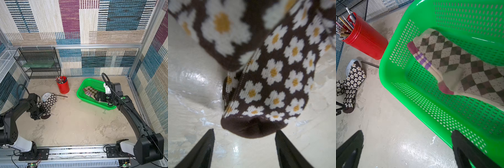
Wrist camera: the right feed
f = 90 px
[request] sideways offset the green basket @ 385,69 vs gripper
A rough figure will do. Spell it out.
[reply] Seventy-one millimetres to the left.
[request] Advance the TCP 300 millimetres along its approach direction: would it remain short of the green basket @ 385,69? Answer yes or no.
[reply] No.
